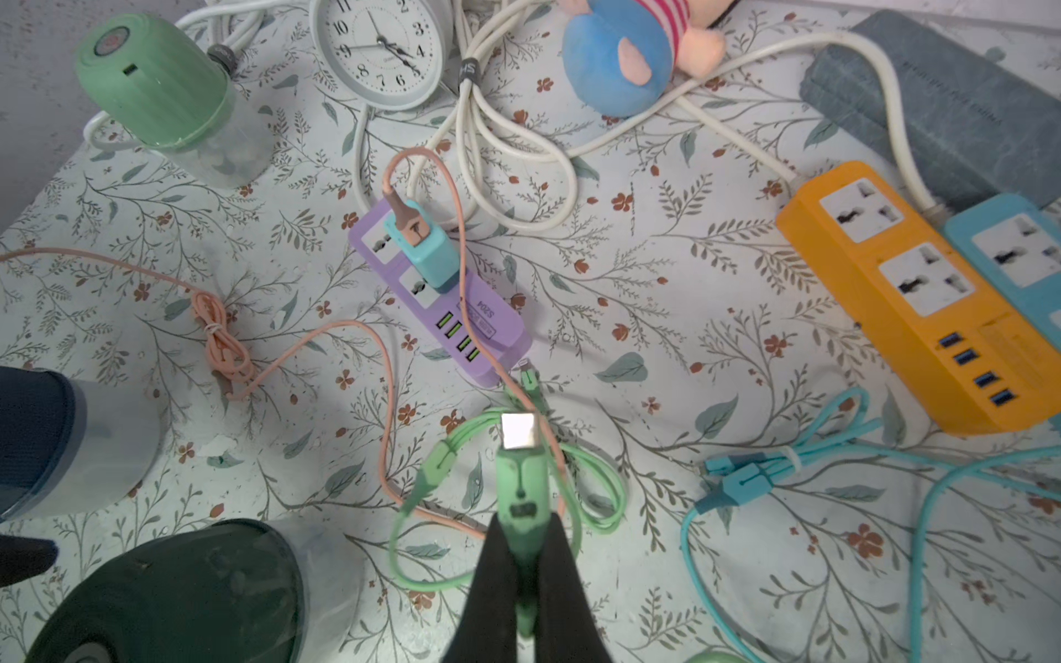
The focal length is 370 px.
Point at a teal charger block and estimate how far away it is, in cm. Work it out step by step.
Location: (432, 256)
Opposite edges: (408, 258), (444, 231)
Size in the image = √((444 − 408)² + (258 − 231)²) = 45 px
Physical size ≈ 2.6 cm
Depth = focal length × physical size / size in the image = 370 × 2.6 / 45 = 21.4 cm
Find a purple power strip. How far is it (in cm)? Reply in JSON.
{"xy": [436, 307], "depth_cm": 25.4}
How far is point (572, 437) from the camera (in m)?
0.242
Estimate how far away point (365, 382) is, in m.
0.278
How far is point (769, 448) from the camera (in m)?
0.222
